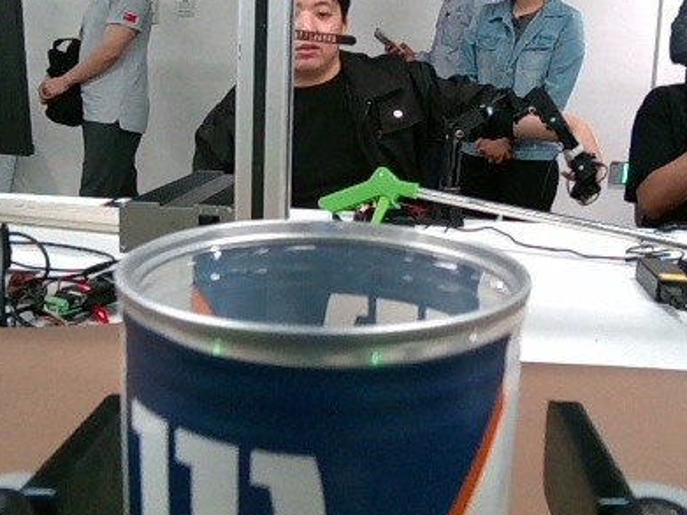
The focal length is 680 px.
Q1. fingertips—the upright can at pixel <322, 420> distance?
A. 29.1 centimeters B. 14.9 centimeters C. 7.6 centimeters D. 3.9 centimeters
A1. C

